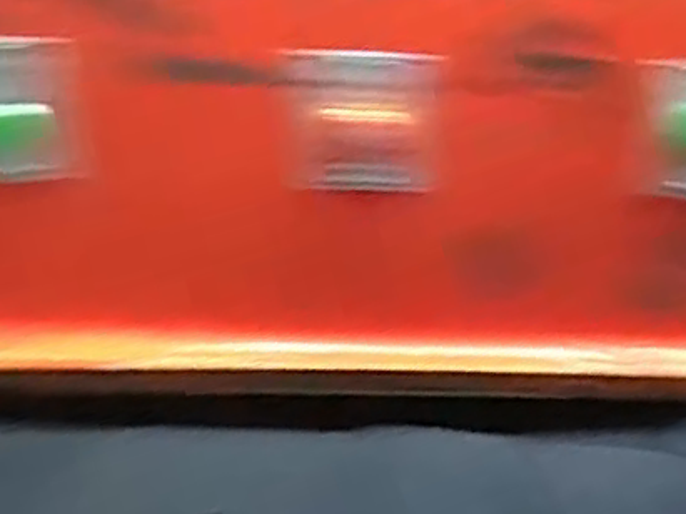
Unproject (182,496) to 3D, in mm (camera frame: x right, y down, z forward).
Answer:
(-98, 149, 671)

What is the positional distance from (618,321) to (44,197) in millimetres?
389

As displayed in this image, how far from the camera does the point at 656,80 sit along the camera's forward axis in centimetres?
61.2

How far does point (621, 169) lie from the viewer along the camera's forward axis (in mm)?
650

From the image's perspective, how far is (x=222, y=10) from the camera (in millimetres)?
635

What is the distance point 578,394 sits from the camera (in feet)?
2.404

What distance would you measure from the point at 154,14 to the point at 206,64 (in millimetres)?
41

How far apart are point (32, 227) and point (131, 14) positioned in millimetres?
160

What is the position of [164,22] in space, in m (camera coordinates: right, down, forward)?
(-0.104, -0.138, 0.643)

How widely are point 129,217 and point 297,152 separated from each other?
126 millimetres

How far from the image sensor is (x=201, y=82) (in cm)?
66.3

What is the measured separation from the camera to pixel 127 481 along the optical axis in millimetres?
678

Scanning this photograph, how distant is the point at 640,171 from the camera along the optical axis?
2.129 ft

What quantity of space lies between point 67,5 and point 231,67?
0.099 meters

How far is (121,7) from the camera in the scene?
25.18 inches

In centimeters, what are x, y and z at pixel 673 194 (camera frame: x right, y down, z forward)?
(20.9, -4.0, 65.3)

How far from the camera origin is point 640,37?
2.210 ft
